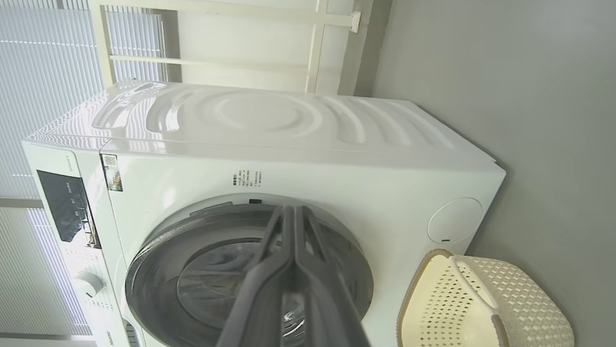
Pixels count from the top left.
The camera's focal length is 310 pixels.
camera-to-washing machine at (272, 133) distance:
556 millimeters
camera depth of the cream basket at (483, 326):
637 millimeters
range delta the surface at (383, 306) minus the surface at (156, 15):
-389 millimeters
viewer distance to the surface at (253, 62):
1201 millimeters
